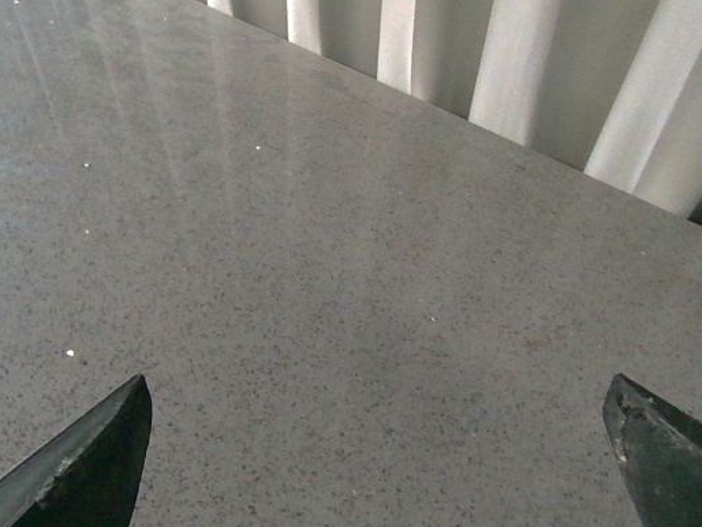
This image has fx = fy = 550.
More than 0.3 metres between the camera and pixel (x=553, y=227)? Answer in JSON. Answer: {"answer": true}
is pixel (x=540, y=314) behind pixel (x=232, y=184) depth-wise
Answer in JSON. Answer: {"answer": false}
How far is pixel (x=579, y=365) from me, looking through this camera (metres)? No need to be exact. Answer in JSON. Answer: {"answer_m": 0.41}
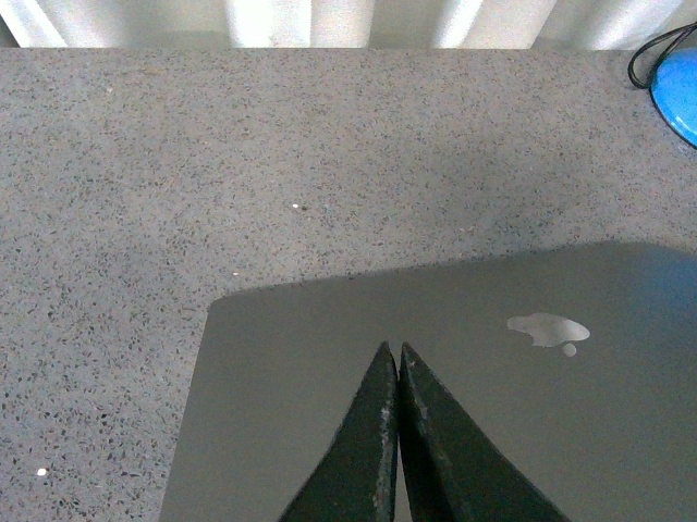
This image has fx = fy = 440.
More than 0.6 metres between the camera and pixel (x=272, y=103)? Answer in JSON. Answer: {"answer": false}
is pixel (x=490, y=445) behind pixel (x=182, y=436) depth-wise
Answer in JSON. Answer: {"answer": false}
How far is pixel (x=428, y=442) from me, looking through this camera (metres)? No need to be exact. Answer in JSON. Answer: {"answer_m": 0.07}
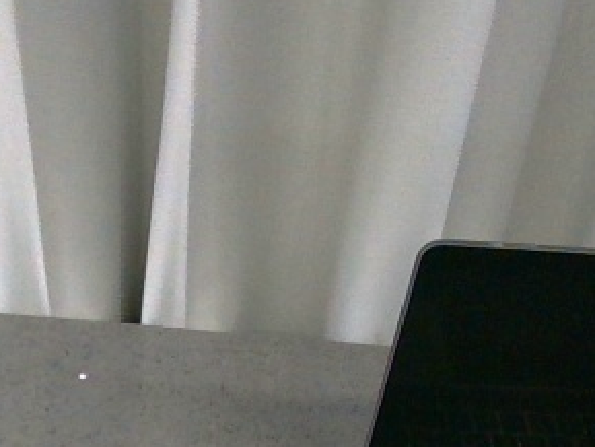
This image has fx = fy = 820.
More than 0.3 metres between the camera and pixel (x=355, y=116)? Answer in JSON. Answer: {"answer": true}
is pixel (x=338, y=336) behind pixel (x=456, y=326) depth-wise
Answer in JSON. Answer: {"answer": true}
How far is pixel (x=159, y=40) from me, looking through this camera (metres)? No need to be exact. Answer in JSON. Answer: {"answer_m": 0.59}
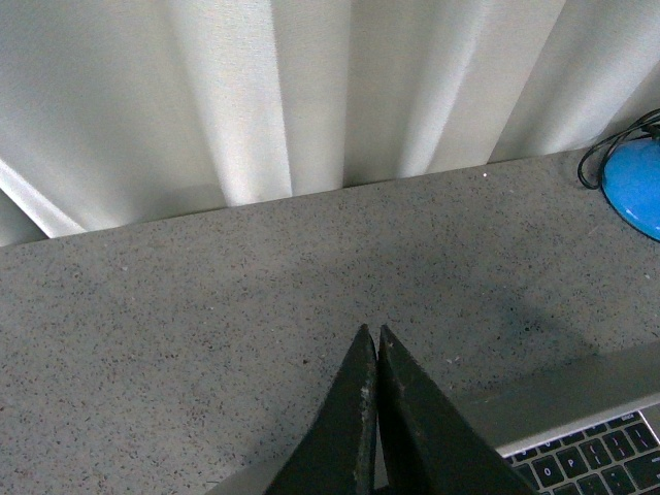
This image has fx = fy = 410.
More than 0.9 metres between the camera and pixel (x=235, y=198)? Answer in JSON. Answer: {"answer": false}
is pixel (x=196, y=424) behind pixel (x=344, y=308) depth-wise
Answer in JSON. Answer: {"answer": false}
How far is pixel (x=642, y=20) from me, looking through this camera (metres)? No need to be exact. Answer in JSON. Answer: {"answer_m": 0.32}
